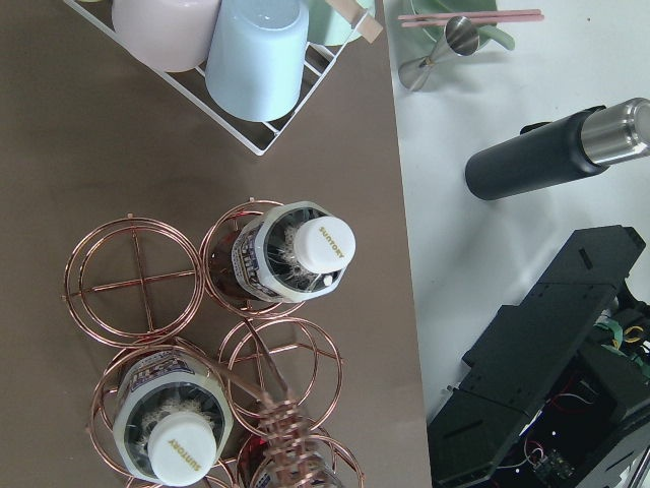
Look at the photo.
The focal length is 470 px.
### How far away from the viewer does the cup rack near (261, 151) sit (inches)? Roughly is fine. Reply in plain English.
Maybe 18 inches.

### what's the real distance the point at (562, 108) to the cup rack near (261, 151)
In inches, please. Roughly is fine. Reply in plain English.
Approximately 20 inches.

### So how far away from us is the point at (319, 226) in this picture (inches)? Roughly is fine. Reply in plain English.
Looks like 10 inches.

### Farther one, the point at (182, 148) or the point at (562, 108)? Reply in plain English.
The point at (562, 108), it's more distant.

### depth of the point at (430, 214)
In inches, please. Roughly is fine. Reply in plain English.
About 25 inches from the camera.

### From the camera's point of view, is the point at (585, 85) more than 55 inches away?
no

